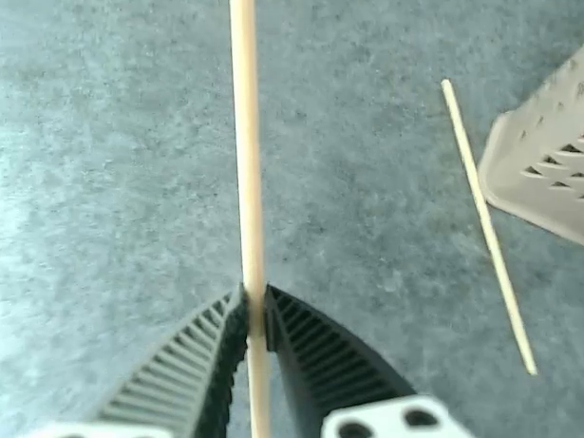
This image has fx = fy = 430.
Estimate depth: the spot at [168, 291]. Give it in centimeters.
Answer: 26 cm
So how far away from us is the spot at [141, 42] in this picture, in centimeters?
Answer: 30 cm
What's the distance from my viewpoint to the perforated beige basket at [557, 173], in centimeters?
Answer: 23 cm
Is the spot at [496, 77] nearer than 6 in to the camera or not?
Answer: no
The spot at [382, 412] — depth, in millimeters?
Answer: 74 mm
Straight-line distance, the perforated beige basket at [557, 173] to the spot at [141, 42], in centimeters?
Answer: 27 cm
